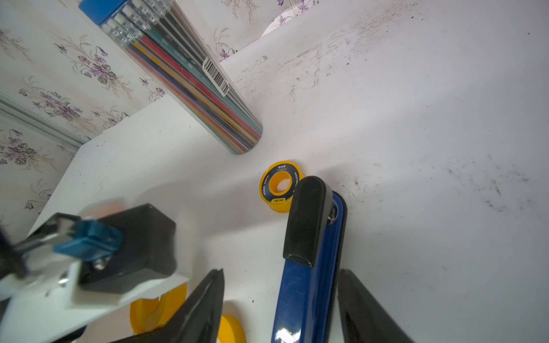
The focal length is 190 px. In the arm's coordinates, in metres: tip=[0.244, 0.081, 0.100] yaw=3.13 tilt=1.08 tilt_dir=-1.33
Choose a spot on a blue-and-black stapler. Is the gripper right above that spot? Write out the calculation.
Blue-and-black stapler: at (312, 267)
Spot straight below the gripper: (308, 286)
Gap right in the image ≈ 0.005 m
Gap up in the image ≈ 0.011 m
Image right, in the arm's axes = (cos(yaw), sin(yaw)) = (cos(3.13), sin(3.13)) = (-1.000, 0.012)
Image up, in the arm's axes = (-sin(yaw), cos(yaw)) = (-0.012, -1.000)
Move = gap right × image right + gap up × image up = 0.005 × (-1.000, 0.012) + 0.011 × (-0.012, -1.000) = (-0.005, -0.011) m
Goal = tip + move = (0.244, 0.081) + (-0.005, -0.011) = (0.239, 0.070) m
Length of the move = √((-0.005)² + (-0.011)²) = 0.012 m
Lined up (within 0.02 m)? 0.012 < 0.02, so yes
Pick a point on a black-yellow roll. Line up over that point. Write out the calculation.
Black-yellow roll: at (279, 185)
Spot straight below the gripper: (308, 286)
Gap right in the image ≈ -0.037 m
Gap up in the image ≈ 0.101 m
Image right, in the arm's axes = (cos(yaw), sin(yaw)) = (cos(3.13), sin(3.13)) = (-1.000, 0.012)
Image up, in the arm's axes = (-sin(yaw), cos(yaw)) = (-0.012, -1.000)
Move = gap right × image right + gap up × image up = -0.037 × (-1.000, 0.012) + 0.101 × (-0.012, -1.000) = (0.036, -0.101) m
Goal = tip + move = (0.244, 0.081) + (0.036, -0.101) = (0.280, -0.020) m
Length of the move = √(0.036² + (-0.101)²) = 0.107 m
Lined up to begin with (within 0.02 m)? 0.107 ≥ 0.02, so no
